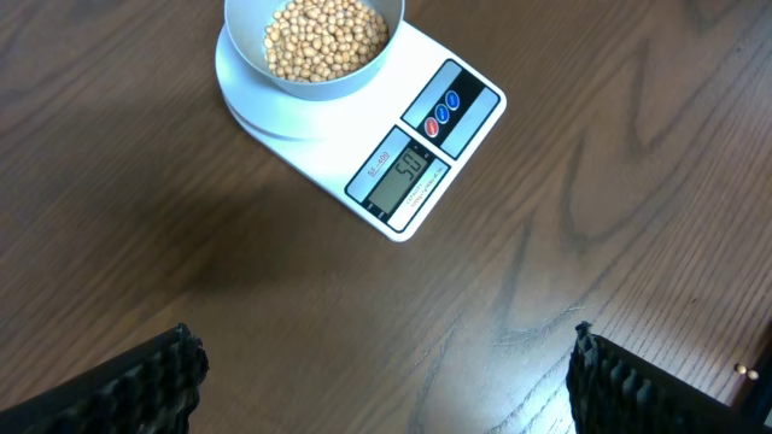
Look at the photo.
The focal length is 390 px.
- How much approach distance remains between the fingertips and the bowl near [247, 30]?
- about 231 millimetres
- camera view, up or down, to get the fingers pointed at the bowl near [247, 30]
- up
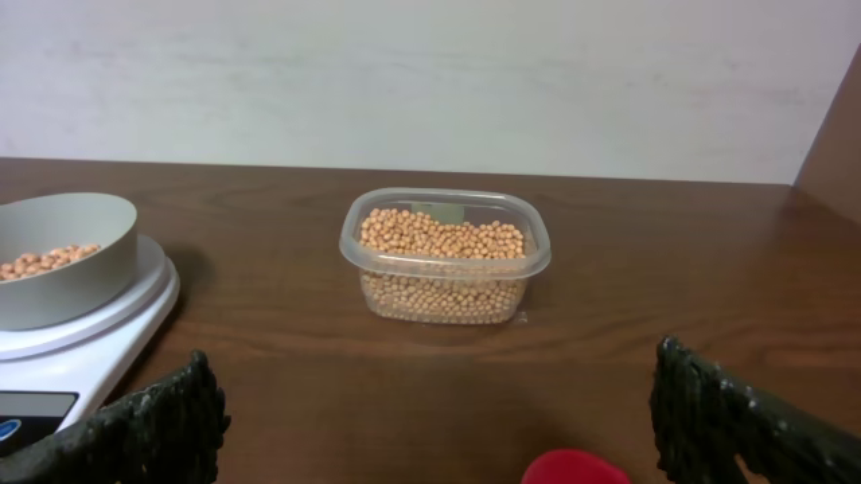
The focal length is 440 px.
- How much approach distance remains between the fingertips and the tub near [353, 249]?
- about 209 millimetres
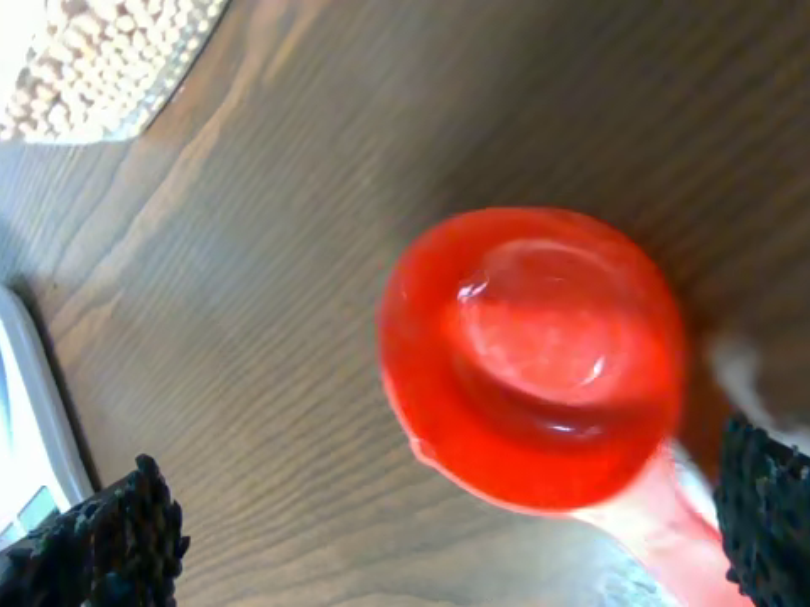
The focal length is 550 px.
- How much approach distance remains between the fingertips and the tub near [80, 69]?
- about 125 millimetres
